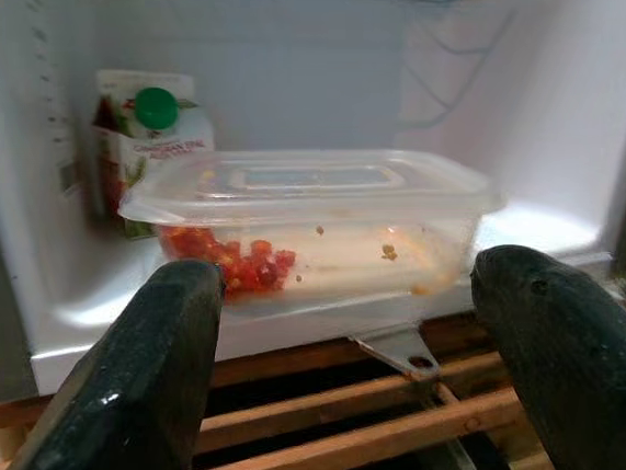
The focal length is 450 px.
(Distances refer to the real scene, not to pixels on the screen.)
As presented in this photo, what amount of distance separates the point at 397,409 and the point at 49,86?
273mm

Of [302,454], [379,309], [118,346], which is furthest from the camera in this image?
[379,309]

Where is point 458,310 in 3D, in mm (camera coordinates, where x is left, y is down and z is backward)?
(-91, 47, -275)

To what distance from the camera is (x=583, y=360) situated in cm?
6.3

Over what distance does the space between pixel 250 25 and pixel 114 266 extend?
23.7 centimetres

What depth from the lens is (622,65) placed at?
289 mm

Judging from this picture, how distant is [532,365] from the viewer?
0.251ft

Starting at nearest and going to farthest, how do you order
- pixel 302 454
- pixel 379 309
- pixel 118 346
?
pixel 118 346 → pixel 302 454 → pixel 379 309

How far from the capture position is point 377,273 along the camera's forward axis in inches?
9.78

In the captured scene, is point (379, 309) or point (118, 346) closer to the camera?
point (118, 346)

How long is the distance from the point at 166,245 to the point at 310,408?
10.9 cm

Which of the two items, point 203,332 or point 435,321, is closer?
point 203,332

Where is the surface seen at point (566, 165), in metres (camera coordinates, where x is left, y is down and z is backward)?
(-0.196, -0.053, -0.336)

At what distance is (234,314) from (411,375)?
0.328 ft

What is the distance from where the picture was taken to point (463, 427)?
22.1cm

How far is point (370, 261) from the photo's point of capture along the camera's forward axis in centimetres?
24.7

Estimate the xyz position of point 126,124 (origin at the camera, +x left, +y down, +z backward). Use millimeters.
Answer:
(129, -77, -307)

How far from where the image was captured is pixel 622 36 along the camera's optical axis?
11.29 inches

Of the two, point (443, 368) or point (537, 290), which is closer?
point (537, 290)

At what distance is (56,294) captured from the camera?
213 millimetres

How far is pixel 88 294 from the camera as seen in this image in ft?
0.739

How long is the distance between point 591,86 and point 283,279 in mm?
262
